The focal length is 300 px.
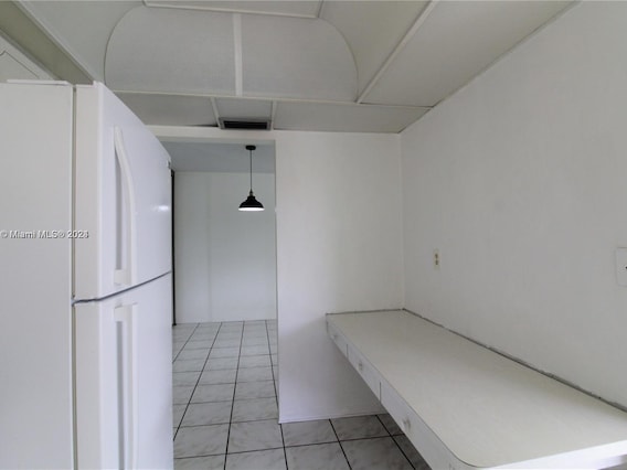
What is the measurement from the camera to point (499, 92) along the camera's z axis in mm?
1498

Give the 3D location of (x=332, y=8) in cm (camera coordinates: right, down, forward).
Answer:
(10, -119, 156)

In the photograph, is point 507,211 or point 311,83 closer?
point 507,211

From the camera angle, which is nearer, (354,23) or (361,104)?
(354,23)

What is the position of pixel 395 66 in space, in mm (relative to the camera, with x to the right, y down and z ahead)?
(408, -842, 1511)

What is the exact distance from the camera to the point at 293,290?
92.8 inches

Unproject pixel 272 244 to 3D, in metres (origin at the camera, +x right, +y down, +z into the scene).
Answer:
(-0.75, 0.17, 5.29)

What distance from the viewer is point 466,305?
1.77m

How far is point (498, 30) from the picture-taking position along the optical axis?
1.27 meters

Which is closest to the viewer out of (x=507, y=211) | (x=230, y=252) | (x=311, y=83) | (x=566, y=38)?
(x=566, y=38)

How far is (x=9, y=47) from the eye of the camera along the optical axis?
1.28 m

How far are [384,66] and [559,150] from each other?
2.77 ft

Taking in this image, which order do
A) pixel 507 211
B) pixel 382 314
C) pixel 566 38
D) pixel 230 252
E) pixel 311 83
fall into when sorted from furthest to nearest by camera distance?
pixel 230 252 > pixel 382 314 > pixel 311 83 > pixel 507 211 > pixel 566 38

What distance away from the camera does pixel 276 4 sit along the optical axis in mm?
1533

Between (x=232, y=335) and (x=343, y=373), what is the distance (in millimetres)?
2486

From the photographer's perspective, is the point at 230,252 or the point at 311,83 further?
the point at 230,252

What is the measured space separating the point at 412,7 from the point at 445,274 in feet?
4.79

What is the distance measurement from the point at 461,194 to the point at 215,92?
5.09ft

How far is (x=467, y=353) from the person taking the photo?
1.55 metres

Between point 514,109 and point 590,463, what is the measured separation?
4.40 feet

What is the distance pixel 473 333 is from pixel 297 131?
1.85 meters

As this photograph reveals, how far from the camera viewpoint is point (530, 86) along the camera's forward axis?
133 cm

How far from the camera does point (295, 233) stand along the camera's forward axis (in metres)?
2.37
